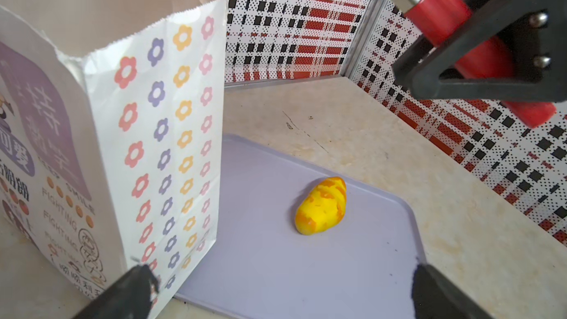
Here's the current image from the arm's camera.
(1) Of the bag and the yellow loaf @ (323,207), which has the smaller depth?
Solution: bag
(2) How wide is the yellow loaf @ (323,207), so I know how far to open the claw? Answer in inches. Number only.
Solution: 2.3
